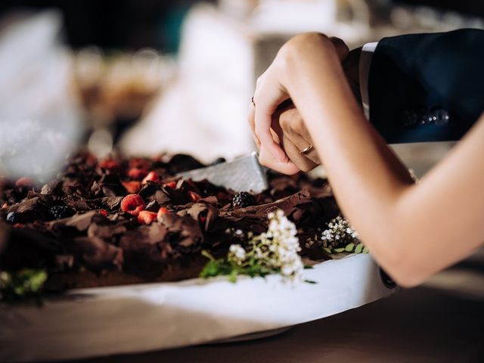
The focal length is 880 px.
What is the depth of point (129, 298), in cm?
75.4
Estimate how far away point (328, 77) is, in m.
0.74
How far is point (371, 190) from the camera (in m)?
0.69
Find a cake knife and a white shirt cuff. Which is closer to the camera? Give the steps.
Cake knife: pixel (233, 174), depth ≈ 107.6 cm
White shirt cuff: pixel (366, 74), depth ≈ 88.5 cm
Compare the depths: 88.5 < 107.6
Closer: white shirt cuff
